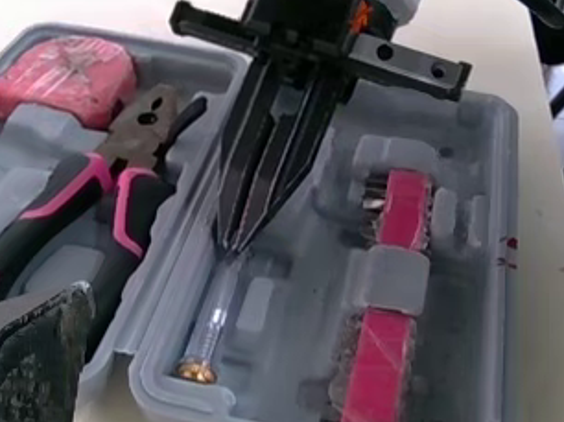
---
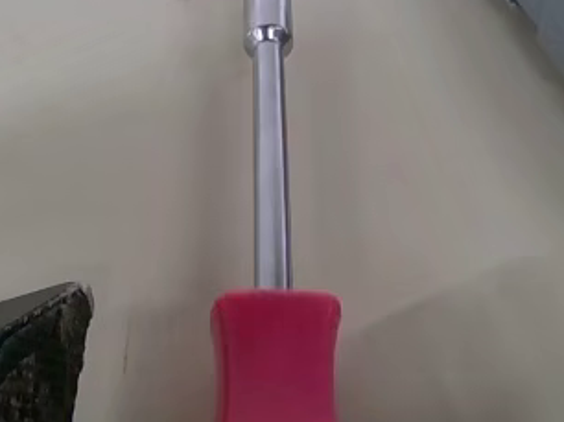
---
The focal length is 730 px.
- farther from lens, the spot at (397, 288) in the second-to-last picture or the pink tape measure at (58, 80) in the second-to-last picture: pink tape measure at (58, 80) in the second-to-last picture
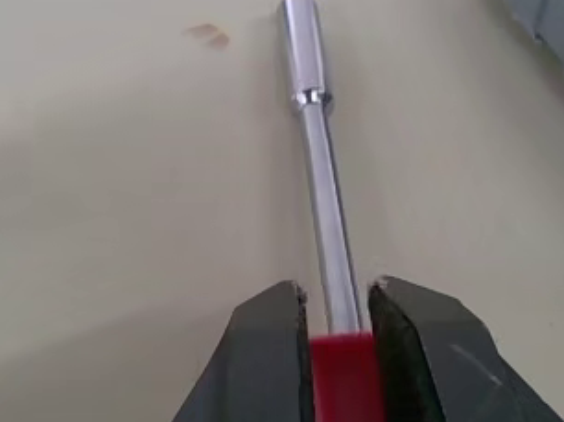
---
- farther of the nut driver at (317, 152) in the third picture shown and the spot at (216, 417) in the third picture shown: nut driver at (317, 152) in the third picture shown
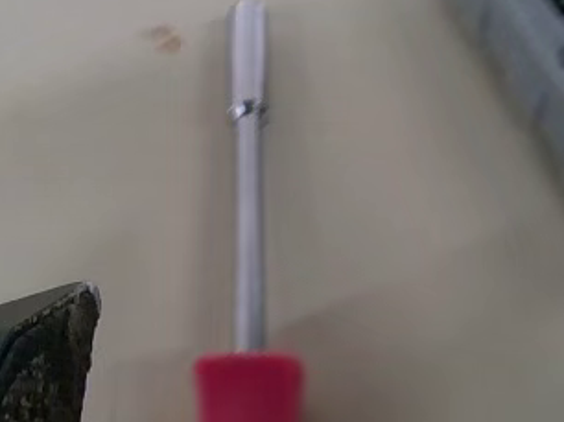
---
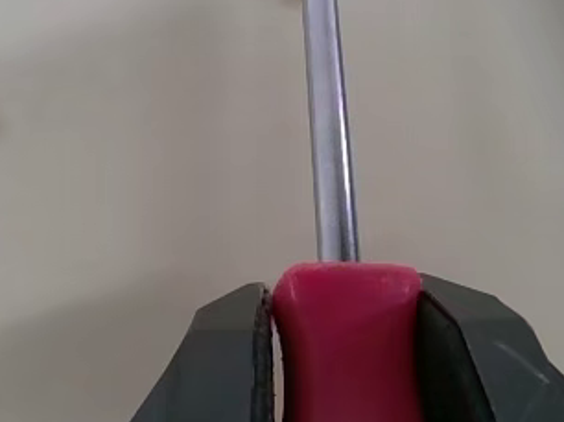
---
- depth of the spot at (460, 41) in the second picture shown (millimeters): 158
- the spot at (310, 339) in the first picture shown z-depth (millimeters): 242
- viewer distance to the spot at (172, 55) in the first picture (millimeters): 344
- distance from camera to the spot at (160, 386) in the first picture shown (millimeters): 220
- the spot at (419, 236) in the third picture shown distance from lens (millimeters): 134
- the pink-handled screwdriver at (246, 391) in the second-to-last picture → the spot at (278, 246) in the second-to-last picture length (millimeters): 36
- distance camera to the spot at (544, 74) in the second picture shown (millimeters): 153
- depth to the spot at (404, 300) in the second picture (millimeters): 120
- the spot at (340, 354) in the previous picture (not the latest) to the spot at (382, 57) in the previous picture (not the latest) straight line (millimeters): 73
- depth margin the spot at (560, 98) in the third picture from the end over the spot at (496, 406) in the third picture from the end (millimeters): 90
